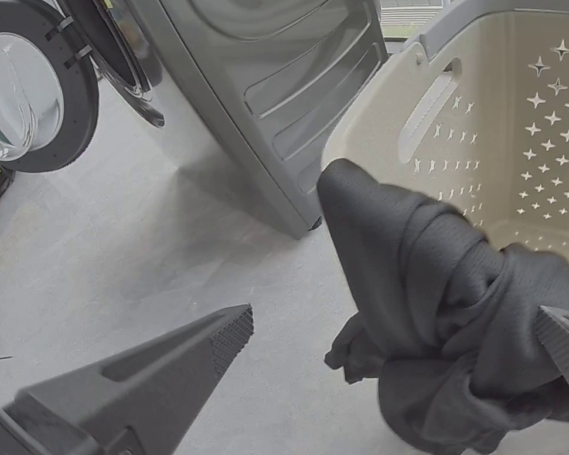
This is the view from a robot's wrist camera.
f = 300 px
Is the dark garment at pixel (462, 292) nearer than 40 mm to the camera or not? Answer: Nope.
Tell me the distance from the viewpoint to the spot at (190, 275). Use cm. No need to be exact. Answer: 67
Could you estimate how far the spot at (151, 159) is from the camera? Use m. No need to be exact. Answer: 1.09
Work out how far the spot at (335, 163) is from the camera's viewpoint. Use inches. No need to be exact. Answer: 5
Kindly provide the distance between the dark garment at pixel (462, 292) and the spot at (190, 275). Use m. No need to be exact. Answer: 0.64
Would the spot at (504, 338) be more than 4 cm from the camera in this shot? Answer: Yep.
